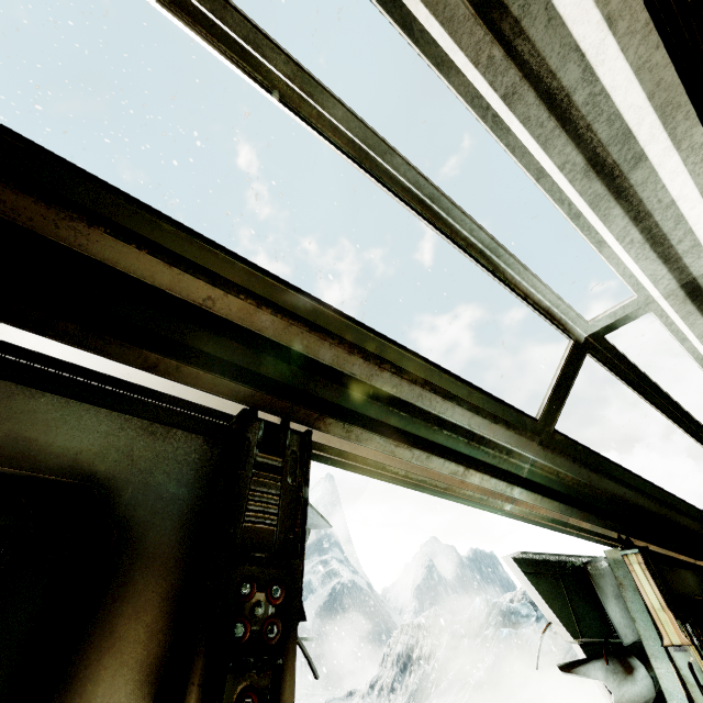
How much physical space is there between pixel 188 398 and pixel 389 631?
174ft

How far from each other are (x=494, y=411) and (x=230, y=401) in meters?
1.52

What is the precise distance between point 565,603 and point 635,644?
26.6 inches

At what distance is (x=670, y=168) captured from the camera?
1.55 m

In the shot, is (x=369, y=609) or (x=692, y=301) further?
(x=369, y=609)

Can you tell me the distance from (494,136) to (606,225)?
2.61ft

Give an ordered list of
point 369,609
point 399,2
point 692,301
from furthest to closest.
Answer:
point 369,609, point 692,301, point 399,2

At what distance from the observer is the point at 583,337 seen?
2371 millimetres

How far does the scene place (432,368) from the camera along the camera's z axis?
1841 mm

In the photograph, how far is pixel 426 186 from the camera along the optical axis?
1.60 meters

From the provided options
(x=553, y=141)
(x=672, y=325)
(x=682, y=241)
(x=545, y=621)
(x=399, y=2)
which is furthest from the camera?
(x=545, y=621)

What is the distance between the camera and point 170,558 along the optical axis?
42.3 inches

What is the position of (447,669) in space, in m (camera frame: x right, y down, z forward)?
(4.30, 14.24, 15.74)

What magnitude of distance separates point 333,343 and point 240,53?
1102mm

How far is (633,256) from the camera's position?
6.22 feet

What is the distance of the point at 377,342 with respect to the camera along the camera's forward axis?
1667 mm

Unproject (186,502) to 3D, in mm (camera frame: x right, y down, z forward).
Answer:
(-555, 507, 1181)

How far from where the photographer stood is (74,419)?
111 cm

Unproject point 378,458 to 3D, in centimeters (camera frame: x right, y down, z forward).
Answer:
(14, 54, 179)

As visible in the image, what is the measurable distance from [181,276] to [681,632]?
407 cm

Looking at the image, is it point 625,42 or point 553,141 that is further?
point 553,141

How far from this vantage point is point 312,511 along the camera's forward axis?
2.24 metres

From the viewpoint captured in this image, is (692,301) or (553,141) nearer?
(553,141)
